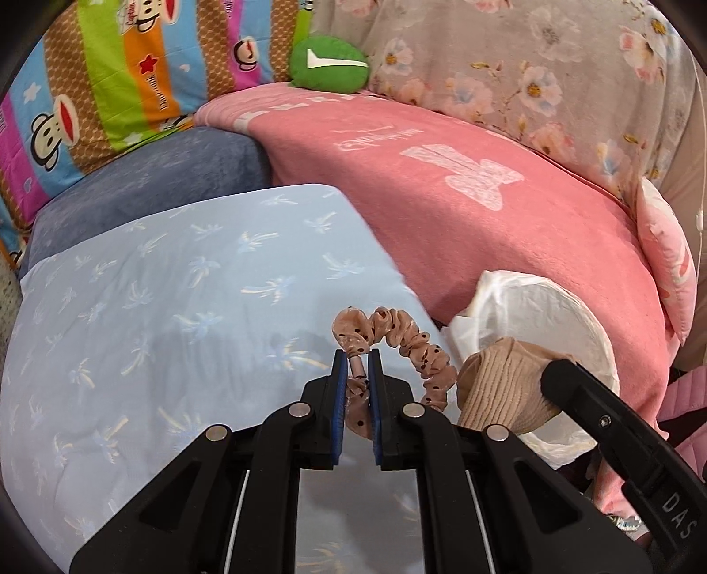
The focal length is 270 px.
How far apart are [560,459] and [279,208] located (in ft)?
1.532

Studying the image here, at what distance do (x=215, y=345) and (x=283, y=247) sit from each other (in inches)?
5.87

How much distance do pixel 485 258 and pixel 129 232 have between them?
1.872 ft

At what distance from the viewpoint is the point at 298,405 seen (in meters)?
0.079

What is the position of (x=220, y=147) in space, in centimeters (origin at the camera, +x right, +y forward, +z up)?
(-36.5, 57.6, 37.2)

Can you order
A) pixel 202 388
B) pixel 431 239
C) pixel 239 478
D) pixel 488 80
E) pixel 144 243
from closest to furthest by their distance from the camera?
pixel 239 478
pixel 202 388
pixel 144 243
pixel 431 239
pixel 488 80

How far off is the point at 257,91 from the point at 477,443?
3.760 ft

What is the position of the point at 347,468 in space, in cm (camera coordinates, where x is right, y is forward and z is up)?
(-0.9, 17.3, -13.5)

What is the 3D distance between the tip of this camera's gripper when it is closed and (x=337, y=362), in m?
0.024

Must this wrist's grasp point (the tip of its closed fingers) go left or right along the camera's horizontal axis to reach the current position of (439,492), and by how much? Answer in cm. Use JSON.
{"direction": "right", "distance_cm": 1.8}

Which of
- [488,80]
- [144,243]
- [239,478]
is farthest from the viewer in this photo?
[488,80]

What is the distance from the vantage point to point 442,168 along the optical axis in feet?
1.425

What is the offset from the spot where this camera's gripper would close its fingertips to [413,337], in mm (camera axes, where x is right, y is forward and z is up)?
(28, 5, 10)

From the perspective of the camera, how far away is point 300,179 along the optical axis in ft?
1.882

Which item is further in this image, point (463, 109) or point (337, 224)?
point (463, 109)

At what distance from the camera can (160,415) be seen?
16.9cm

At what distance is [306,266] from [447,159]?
381mm

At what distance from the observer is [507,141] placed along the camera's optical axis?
0.718 m

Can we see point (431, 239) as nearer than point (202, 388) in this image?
No

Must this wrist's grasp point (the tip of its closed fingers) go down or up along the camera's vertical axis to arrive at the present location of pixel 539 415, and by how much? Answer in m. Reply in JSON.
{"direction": "down", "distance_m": 0.025}

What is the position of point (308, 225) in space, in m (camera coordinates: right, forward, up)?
(-0.070, 0.358, 0.086)

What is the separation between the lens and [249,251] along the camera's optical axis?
31.4 cm

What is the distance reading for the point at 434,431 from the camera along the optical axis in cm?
6.7

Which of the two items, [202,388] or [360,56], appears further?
[360,56]

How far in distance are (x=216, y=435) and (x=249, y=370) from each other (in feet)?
0.539

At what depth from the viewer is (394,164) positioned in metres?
0.428

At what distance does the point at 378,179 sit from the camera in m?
0.435
